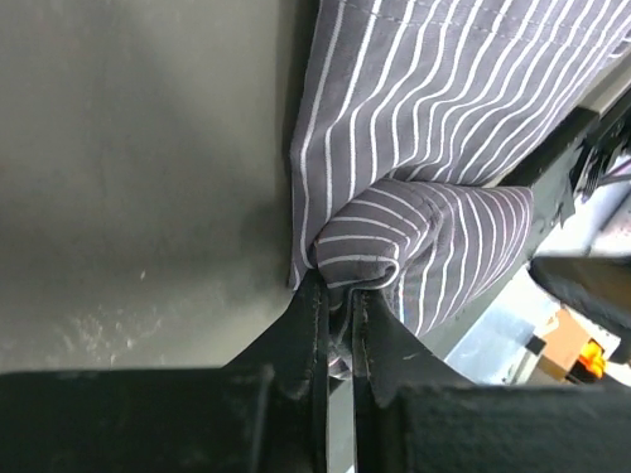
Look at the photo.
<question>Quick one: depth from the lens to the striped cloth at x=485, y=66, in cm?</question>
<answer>roughly 13.2 cm</answer>
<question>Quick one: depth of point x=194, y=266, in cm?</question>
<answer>roughly 12.3 cm</answer>
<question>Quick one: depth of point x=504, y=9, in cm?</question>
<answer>roughly 12.0 cm</answer>
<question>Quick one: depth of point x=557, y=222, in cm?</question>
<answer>roughly 39.8 cm</answer>
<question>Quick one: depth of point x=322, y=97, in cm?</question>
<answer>roughly 11.3 cm</answer>
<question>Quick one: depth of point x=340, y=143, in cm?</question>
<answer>roughly 12.3 cm</answer>
